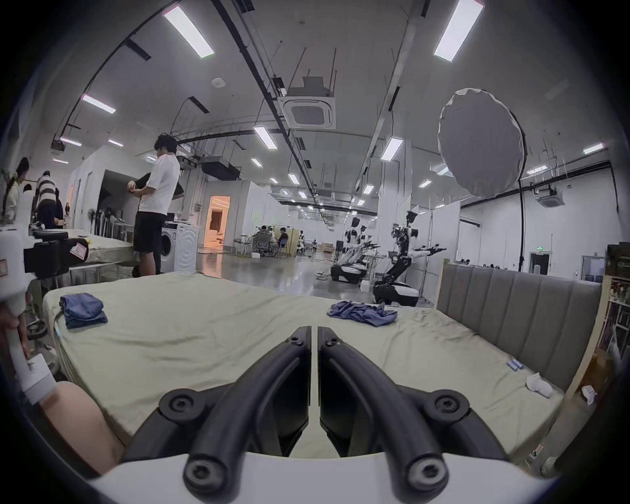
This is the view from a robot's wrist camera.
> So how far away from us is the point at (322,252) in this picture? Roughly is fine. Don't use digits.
Eight hundred twelve centimetres
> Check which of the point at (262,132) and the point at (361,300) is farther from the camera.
The point at (262,132)
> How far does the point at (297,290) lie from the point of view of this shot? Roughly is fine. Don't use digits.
Three hundred twenty-six centimetres
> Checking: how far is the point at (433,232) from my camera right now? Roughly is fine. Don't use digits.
Three hundred fourteen centimetres
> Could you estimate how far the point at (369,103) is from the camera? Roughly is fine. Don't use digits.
Four hundred thirty-two centimetres
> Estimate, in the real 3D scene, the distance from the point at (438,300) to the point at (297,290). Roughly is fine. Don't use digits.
Two hundred forty-seven centimetres
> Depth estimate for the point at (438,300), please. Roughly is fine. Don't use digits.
One hundred fourteen centimetres
